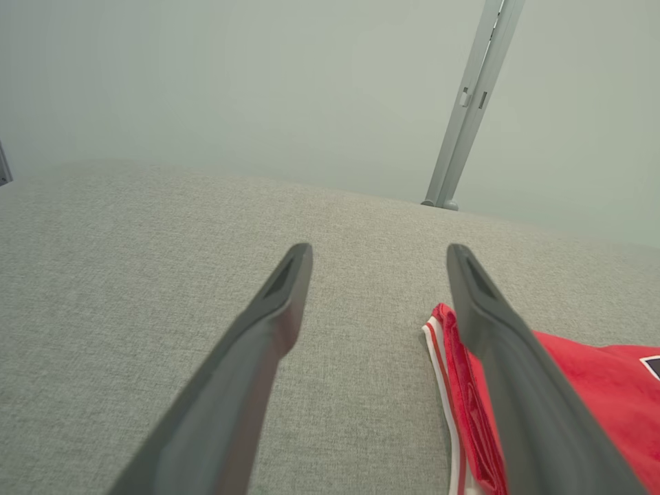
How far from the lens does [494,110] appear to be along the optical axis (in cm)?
60.1

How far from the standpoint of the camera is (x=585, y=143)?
0.62 meters

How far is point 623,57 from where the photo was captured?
20.56 inches

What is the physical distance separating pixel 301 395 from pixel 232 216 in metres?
0.20

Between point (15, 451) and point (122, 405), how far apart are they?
1.79 inches

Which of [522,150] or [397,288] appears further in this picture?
[522,150]

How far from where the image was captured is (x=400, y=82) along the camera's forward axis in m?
0.59

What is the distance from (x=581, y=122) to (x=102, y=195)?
78.3 centimetres

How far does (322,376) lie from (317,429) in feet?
0.10

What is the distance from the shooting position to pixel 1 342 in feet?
0.68

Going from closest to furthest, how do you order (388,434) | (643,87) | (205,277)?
(388,434)
(205,277)
(643,87)

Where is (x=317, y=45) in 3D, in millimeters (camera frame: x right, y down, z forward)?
(-20, -343, 563)

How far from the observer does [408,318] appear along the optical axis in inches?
10.11

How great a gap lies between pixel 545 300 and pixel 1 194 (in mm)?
514

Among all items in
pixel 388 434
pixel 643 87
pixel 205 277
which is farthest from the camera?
pixel 643 87

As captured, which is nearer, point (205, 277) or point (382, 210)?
point (205, 277)

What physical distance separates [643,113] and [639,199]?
208 mm

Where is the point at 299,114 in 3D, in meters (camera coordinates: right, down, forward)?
(-0.056, -0.252, 0.639)

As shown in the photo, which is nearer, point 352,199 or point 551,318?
point 551,318

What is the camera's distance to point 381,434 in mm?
188

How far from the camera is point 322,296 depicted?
26.5 centimetres

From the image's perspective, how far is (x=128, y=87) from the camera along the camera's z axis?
2.073 ft

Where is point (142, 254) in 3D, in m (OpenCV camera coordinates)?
(-0.145, 0.005, 0.279)
